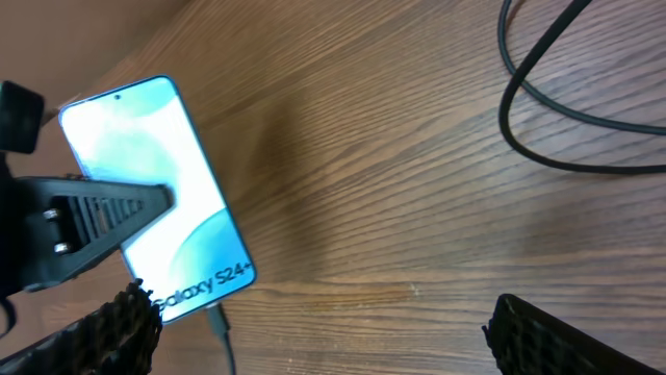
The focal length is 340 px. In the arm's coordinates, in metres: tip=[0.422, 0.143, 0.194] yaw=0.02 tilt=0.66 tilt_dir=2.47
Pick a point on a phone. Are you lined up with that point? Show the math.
Phone: pixel (128, 128)
Where the gripper would land if it went straight down: (462, 225)
Error right in the image ~ -0.182 m
Error up in the image ~ 0.069 m
Image right, in the arm's axes = (cos(yaw), sin(yaw)) = (cos(0.02), sin(0.02)) = (1.000, 0.020)
Image up, in the arm's axes = (-sin(yaw), cos(yaw)) = (-0.020, 1.000)
Move = error right * image right + error up * image up = -0.182 * (1.000, 0.020) + 0.069 * (-0.020, 1.000) = (-0.183, 0.065) m
Target = tip + move = (0.422, 0.143) + (-0.183, 0.065) = (0.239, 0.208) m
Distance to move = sqrt((-0.183)**2 + 0.065**2) = 0.194 m
Lined up (within 0.02 m)? 0.194 >= 0.02, so no
